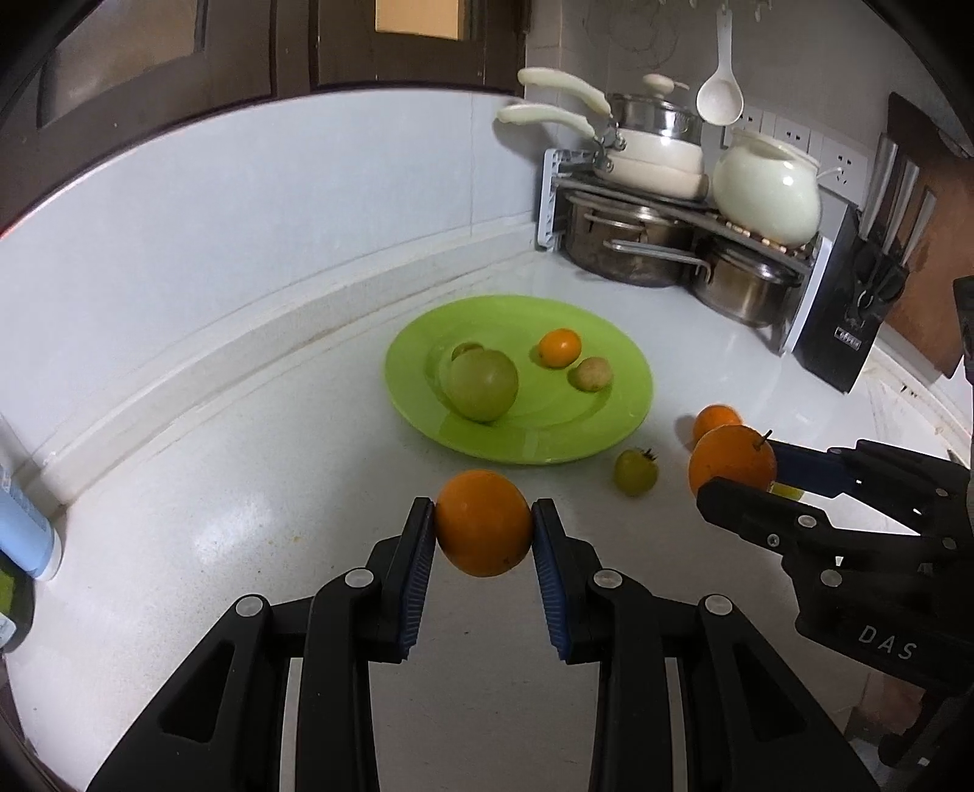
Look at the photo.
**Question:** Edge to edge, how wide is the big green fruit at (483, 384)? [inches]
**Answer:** Around 1.9 inches, I'd say.

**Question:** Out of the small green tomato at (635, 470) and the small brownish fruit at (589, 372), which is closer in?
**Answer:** The small green tomato is the nearer one.

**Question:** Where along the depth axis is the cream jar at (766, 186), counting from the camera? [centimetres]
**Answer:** The depth is 26.7 centimetres.

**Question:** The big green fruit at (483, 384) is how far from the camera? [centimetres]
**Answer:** 23.9 centimetres.

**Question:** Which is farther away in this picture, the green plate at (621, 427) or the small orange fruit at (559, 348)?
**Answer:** It's the small orange fruit.

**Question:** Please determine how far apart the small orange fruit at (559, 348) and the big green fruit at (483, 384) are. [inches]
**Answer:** roughly 3.6 inches

